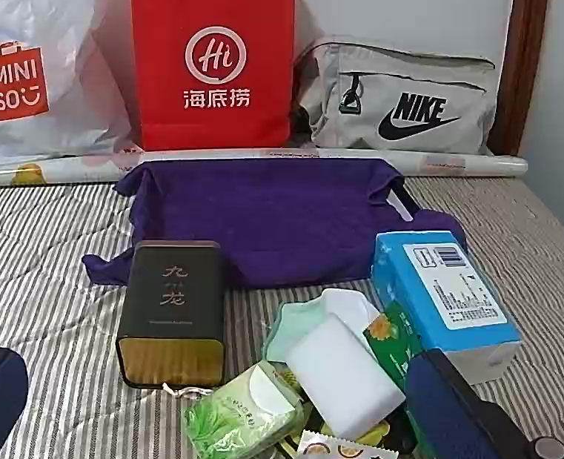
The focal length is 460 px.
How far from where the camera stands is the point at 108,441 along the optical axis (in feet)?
0.966

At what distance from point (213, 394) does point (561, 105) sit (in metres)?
0.806

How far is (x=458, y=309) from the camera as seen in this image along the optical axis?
0.363 meters

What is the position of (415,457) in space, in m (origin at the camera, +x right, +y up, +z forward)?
(0.108, -0.174, 0.310)

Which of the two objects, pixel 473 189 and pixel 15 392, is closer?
pixel 15 392

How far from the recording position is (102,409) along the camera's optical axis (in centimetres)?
31.4

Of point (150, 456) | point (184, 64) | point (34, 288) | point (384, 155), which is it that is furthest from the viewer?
point (384, 155)

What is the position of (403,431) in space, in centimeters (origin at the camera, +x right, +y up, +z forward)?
(9.4, -14.8, 30.8)

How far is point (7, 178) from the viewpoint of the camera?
548mm

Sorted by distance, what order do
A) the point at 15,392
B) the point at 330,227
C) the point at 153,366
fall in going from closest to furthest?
the point at 15,392
the point at 153,366
the point at 330,227

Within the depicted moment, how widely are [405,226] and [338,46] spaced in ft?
0.988

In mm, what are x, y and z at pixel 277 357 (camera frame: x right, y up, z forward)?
(-2, -108, 376)

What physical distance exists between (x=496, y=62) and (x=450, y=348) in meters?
0.734

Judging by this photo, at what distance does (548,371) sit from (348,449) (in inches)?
9.89

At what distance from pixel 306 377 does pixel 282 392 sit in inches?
0.76

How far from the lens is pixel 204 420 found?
295mm

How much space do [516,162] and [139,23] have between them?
0.639 metres

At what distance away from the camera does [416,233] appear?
1.479 feet

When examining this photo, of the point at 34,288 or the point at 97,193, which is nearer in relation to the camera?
the point at 34,288

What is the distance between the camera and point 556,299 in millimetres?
476

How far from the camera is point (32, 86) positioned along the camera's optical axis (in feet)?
1.657

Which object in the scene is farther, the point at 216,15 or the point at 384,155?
the point at 384,155

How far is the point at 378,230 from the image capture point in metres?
0.545
